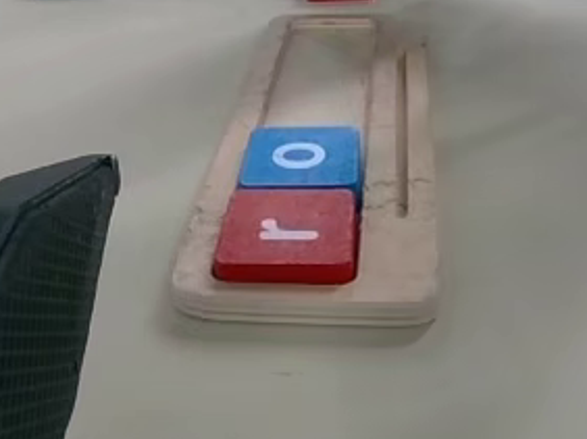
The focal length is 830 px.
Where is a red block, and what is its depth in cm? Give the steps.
Location: (282, 236)
Opposite edges: (219, 237), (356, 237)
Span in the image = 356 - 219 = 137 px
Physical span: about 3.1 cm
Distance from the camera = focal length * physical span / span in the image = 830 * 3.1 / 137 = 18.8 cm
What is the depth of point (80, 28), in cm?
32.4
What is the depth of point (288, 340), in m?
0.170
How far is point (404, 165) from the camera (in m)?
0.216
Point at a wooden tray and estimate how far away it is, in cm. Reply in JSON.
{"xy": [327, 69], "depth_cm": 27.1}
